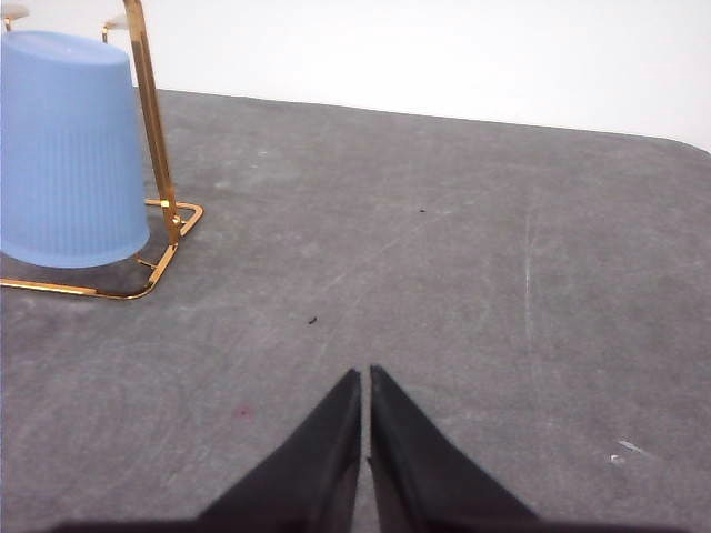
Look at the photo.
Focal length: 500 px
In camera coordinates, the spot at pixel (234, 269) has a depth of 36 centimetres.
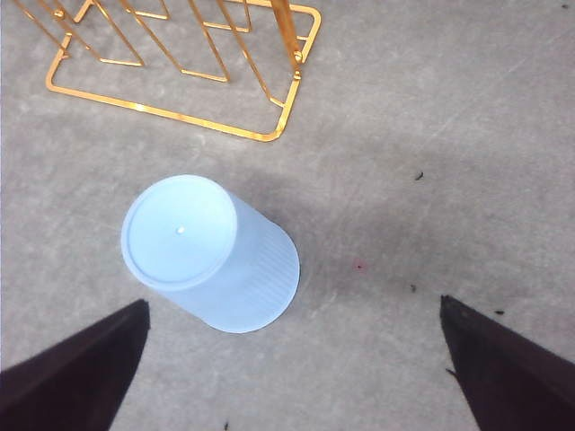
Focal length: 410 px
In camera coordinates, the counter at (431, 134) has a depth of 30 centimetres.
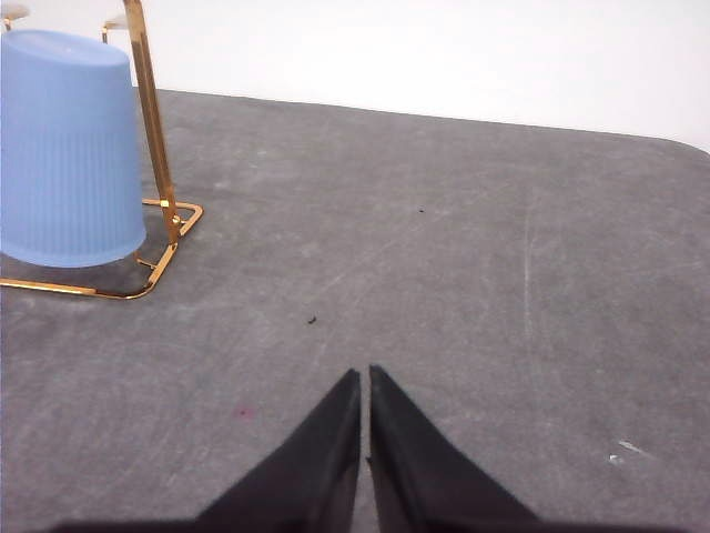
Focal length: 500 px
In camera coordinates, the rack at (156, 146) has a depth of 32 centimetres.
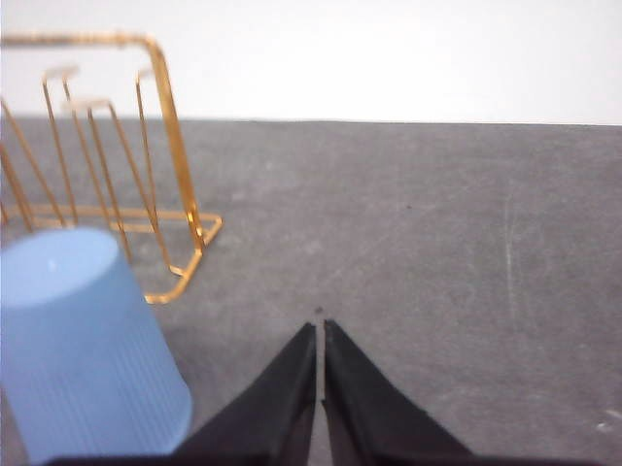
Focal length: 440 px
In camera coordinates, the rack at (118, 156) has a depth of 60 centimetres.
